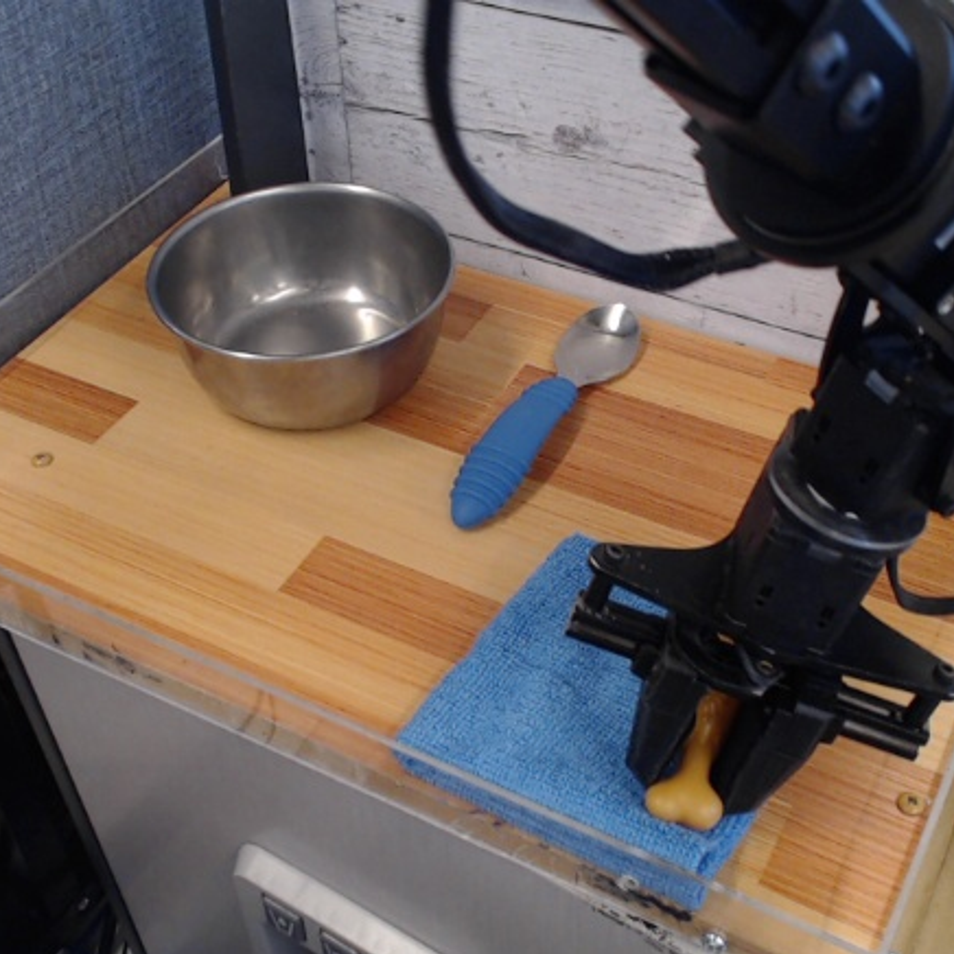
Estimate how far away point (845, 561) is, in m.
0.33
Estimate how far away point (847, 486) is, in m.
0.31
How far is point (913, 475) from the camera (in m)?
0.31
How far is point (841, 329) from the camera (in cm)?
31.2
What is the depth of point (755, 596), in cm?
33.8
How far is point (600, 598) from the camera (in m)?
0.36
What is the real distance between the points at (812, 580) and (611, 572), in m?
0.05
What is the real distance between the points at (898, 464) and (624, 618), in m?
0.09
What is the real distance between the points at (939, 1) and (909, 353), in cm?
11.0
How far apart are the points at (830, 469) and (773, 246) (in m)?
0.10
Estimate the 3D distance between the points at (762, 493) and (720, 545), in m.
0.02
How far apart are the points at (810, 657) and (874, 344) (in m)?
0.08
